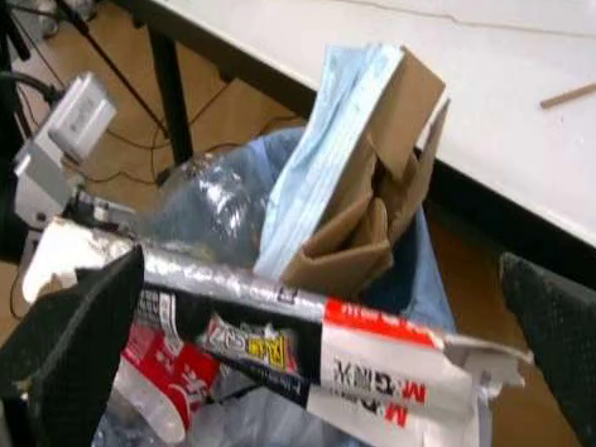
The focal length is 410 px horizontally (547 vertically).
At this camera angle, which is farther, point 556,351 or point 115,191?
point 115,191

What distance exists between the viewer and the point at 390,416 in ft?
0.449

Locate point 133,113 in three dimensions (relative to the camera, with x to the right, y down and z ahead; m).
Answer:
(-0.769, -0.386, 1.883)

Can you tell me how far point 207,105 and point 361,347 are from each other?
69.96 inches

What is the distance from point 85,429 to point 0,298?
1.748 m

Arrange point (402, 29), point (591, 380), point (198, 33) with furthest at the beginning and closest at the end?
point (198, 33), point (402, 29), point (591, 380)

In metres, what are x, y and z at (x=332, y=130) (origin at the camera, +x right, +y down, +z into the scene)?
(0.016, -0.033, 0.197)

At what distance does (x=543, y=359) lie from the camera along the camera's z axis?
0.330ft

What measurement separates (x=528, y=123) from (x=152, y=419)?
260 mm

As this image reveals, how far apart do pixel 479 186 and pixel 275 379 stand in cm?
16.1

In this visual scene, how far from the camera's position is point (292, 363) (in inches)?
5.71

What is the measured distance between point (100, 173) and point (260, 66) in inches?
59.56

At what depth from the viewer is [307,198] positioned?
198 mm

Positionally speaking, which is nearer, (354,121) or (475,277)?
(354,121)

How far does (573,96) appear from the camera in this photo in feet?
0.880

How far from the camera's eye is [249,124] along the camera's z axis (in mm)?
1703

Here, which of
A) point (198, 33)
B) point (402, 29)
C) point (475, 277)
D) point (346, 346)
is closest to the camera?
point (346, 346)

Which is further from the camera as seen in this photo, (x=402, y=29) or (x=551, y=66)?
(x=402, y=29)

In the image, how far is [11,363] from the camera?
72mm

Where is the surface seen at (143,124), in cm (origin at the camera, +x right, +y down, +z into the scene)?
(-69.6, -33.4, 181.6)

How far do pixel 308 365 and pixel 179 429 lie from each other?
0.110 m

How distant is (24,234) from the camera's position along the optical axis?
24.0cm

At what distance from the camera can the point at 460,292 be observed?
3.659ft
